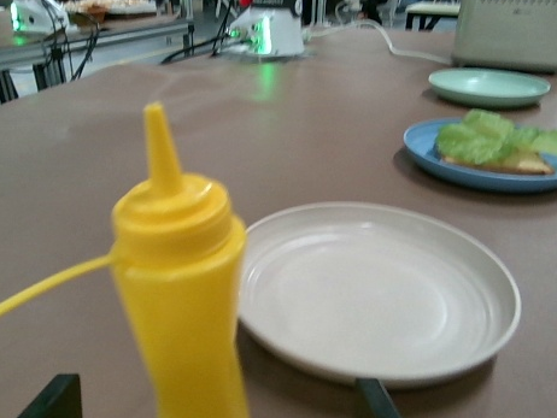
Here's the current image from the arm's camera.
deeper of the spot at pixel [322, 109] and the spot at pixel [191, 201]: the spot at pixel [322, 109]
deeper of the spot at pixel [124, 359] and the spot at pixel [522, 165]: the spot at pixel [522, 165]
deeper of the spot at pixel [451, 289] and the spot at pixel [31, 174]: the spot at pixel [31, 174]
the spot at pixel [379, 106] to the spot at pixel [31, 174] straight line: 541 mm
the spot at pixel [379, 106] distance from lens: 790 mm
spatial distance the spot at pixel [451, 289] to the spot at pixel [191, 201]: 265 mm
